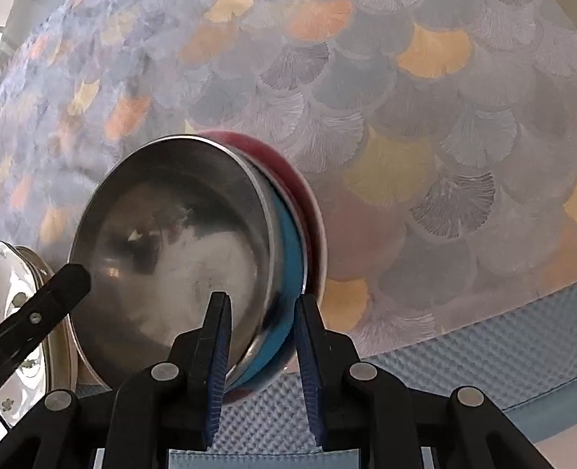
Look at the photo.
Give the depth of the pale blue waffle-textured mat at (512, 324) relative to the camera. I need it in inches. I'd estimate 7.0 in.
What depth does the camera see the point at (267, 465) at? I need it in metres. Around 0.217 m.
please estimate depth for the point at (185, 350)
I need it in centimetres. Roughly 9.0 cm.
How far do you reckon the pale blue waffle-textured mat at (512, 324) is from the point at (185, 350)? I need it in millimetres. approx 186 mm
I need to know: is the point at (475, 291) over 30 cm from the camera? No.
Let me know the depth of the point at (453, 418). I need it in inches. Somewhere near 2.7 in.
